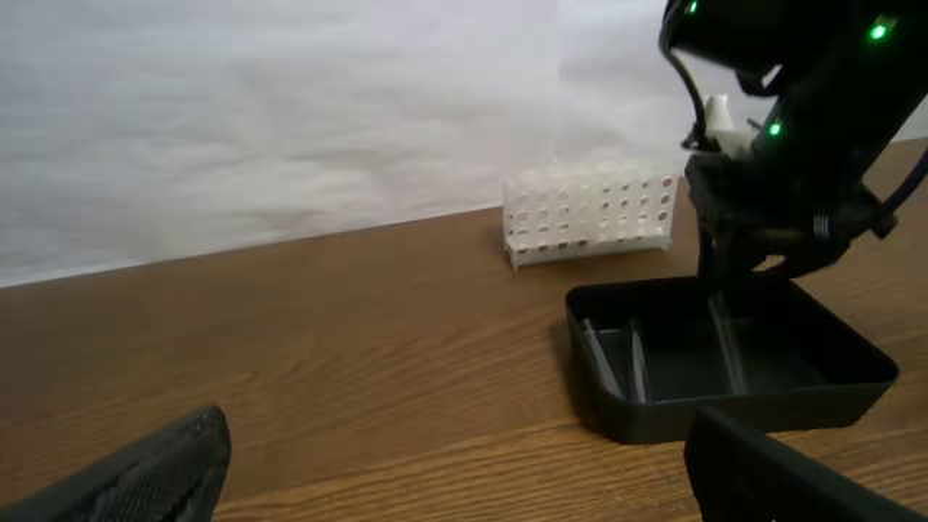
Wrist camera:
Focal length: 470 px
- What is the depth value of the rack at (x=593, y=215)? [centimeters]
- That's 49.4 cm.
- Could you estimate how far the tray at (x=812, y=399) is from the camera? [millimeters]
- Roughly 292 mm.
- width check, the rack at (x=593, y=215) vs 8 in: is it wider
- No.
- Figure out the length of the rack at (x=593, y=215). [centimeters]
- close to 18.6 cm
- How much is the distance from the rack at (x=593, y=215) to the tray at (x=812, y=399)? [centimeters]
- I get 25.6 cm.
